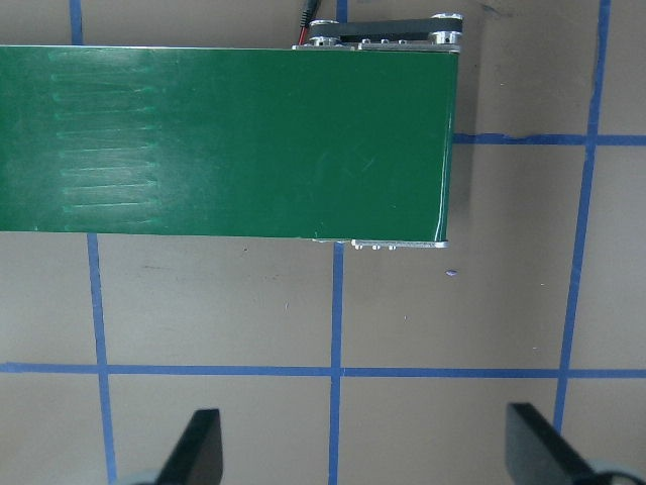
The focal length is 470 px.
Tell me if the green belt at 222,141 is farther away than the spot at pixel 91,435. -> nope
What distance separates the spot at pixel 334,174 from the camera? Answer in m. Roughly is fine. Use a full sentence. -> The camera sees the spot at pixel 334,174 at a depth of 0.38 m.
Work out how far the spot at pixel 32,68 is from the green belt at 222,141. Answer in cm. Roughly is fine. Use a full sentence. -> Between the spot at pixel 32,68 and the green belt at 222,141, the distance is 16 cm.
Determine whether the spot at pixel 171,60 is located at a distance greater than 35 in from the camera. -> nope
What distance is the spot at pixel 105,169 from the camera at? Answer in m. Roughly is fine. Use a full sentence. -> The camera is separated from the spot at pixel 105,169 by 0.38 m.
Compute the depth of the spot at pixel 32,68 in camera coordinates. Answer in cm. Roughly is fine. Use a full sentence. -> Seen from the camera, the spot at pixel 32,68 lies at a depth of 37 cm.
